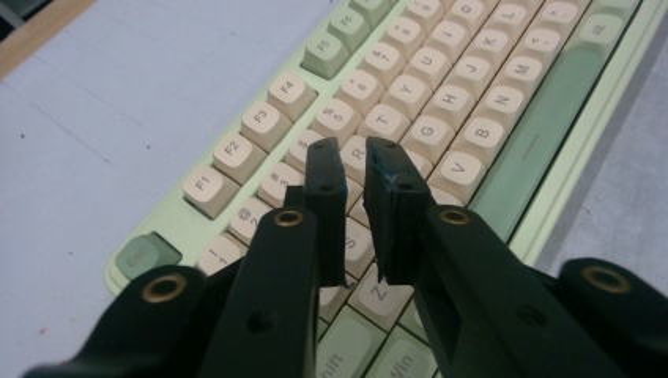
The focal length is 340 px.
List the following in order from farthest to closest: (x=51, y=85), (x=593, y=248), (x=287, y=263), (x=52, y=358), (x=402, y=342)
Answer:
(x=51, y=85)
(x=52, y=358)
(x=593, y=248)
(x=402, y=342)
(x=287, y=263)

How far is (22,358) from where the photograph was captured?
0.163 m

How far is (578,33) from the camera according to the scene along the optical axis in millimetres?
153

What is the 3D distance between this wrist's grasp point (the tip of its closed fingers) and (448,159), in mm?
49

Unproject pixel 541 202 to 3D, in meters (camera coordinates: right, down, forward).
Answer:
(0.078, 0.005, 0.129)

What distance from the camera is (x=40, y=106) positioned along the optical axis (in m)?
0.246

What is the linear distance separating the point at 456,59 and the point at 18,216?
26.2 centimetres

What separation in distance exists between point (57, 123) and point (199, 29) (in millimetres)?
118

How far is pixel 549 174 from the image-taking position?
133 millimetres

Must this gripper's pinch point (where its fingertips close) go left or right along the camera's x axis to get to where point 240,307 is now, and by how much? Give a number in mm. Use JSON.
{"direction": "left", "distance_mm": 19}

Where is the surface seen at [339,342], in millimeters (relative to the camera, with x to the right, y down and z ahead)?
(2, 51, 113)

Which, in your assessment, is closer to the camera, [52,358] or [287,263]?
[287,263]

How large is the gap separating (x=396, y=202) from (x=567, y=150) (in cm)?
9.8

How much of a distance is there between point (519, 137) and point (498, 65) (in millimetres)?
41

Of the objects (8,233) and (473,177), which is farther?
(8,233)

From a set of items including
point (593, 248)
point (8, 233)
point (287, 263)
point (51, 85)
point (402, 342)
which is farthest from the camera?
point (51, 85)

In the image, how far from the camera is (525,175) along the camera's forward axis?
127mm

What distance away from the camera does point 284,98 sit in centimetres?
15.4

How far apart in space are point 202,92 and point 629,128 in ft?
0.766

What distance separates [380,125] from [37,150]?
0.763 feet

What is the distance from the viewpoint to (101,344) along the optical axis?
4.9 centimetres

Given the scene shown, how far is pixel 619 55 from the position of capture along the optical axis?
150mm

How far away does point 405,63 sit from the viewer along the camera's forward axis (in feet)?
0.528

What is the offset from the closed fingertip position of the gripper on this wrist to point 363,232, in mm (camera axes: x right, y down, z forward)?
(6, 21, 20)

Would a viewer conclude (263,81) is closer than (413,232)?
No

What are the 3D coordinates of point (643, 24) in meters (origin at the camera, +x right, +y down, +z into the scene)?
(0.141, -0.076, 0.156)

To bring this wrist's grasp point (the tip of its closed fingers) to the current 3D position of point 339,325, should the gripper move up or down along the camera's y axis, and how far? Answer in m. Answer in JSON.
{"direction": "down", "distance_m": 0.051}
